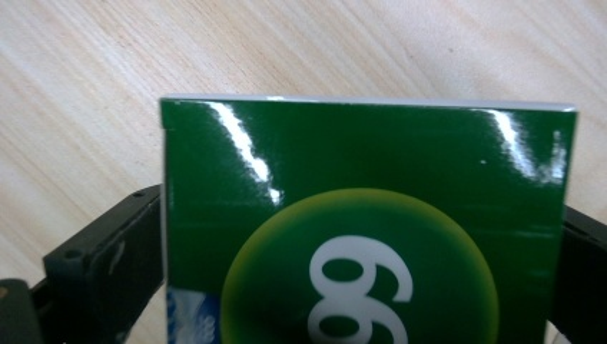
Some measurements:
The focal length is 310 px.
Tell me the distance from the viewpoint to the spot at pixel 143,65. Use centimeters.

The camera is 13.0 cm from the spot at pixel 143,65.

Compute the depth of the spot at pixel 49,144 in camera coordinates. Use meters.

Roughly 0.136 m from the viewpoint.

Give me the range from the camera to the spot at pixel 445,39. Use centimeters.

Close to 12.6 cm.

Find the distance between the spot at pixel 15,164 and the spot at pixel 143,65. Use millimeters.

I'd say 74 mm.

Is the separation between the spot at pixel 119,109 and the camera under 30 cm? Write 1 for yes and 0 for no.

1

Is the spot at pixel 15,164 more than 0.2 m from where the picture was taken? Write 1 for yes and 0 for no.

0

